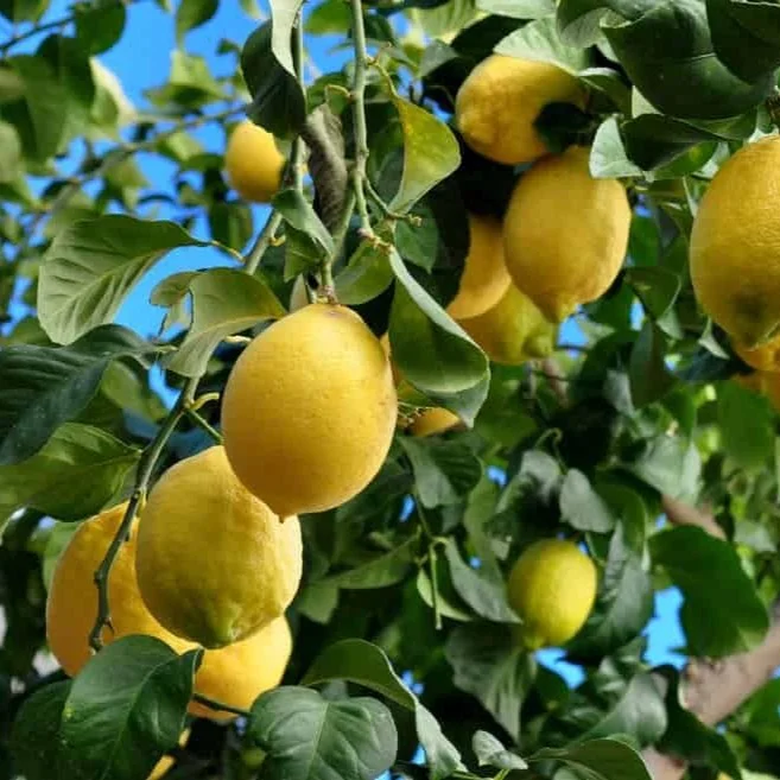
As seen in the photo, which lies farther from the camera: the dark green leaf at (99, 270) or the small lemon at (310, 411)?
Comparing the small lemon at (310, 411) and the dark green leaf at (99, 270), the more distant object is the dark green leaf.
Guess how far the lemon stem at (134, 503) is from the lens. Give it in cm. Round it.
The lemon stem at (134, 503) lies at roughly 90 cm from the camera.
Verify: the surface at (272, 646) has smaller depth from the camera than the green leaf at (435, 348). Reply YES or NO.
NO
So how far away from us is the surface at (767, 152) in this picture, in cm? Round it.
The surface at (767, 152) sits 86 cm from the camera.
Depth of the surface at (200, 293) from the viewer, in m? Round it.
The camera sees the surface at (200, 293) at a depth of 0.85 m.
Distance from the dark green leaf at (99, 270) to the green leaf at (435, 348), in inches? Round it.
Taking depth into account, the green leaf at (435, 348) and the dark green leaf at (99, 270) are 7 in apart.
